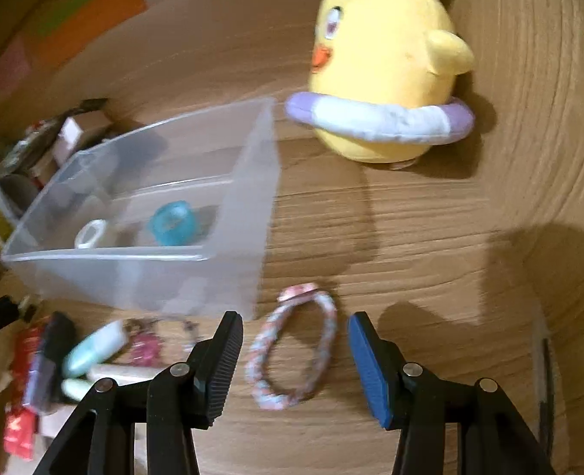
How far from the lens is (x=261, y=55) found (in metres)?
0.260

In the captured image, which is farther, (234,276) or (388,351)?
(234,276)

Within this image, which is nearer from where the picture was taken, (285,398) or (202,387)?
(202,387)

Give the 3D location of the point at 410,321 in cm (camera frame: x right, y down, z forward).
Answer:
(6.7, 4.7, 13.5)

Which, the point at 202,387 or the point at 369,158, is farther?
the point at 369,158

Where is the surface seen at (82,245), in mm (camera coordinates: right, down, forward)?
(-195, 4, 190)

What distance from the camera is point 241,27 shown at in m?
0.232

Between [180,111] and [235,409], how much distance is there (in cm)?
34.9

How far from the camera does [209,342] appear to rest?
3.52 inches

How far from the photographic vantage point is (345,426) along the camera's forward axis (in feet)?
0.341

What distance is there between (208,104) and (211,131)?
0.122 metres

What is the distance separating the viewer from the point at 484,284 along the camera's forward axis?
13.8cm

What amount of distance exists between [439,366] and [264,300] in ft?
0.365

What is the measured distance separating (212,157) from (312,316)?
0.179 meters

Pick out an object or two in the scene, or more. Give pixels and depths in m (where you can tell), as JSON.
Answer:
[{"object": "braided pink-and-white bracelet", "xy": [293, 355]}, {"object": "yellow chick plush", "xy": [389, 70], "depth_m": 0.139}, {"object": "bin", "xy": [229, 260], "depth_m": 0.118}]

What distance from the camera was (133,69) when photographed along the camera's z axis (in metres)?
0.254

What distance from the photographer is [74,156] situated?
0.231 metres

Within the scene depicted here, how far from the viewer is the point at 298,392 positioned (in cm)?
12.0
